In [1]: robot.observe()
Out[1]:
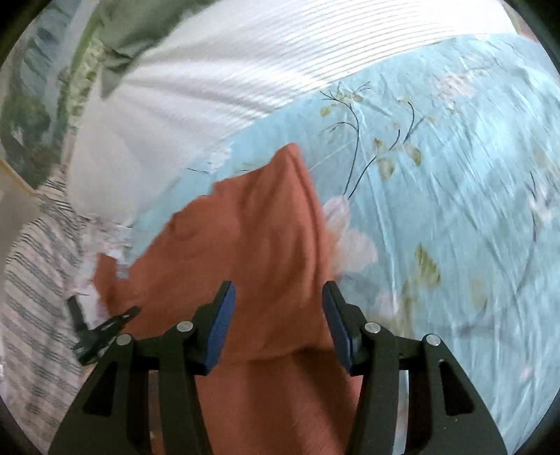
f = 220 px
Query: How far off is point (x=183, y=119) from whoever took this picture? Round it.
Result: Roughly 35 cm
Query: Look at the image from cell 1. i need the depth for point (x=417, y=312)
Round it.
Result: Roughly 11 cm
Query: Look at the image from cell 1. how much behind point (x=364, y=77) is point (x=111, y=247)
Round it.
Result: Roughly 32 cm
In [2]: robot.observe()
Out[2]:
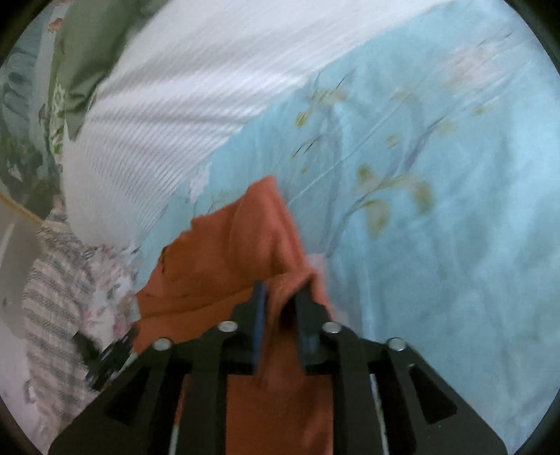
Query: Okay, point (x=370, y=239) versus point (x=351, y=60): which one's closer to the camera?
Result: Point (x=370, y=239)
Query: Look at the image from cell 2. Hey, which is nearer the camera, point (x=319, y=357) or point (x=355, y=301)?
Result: Point (x=319, y=357)
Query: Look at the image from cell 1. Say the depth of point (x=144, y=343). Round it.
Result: Roughly 7 cm
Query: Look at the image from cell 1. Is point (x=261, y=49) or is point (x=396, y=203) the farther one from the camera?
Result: Point (x=261, y=49)
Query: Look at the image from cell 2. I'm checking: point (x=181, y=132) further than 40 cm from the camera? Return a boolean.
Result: False
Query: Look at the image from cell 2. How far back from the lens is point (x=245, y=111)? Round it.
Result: Roughly 29 cm
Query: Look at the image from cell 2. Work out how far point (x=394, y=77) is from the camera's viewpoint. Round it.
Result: Roughly 14 cm
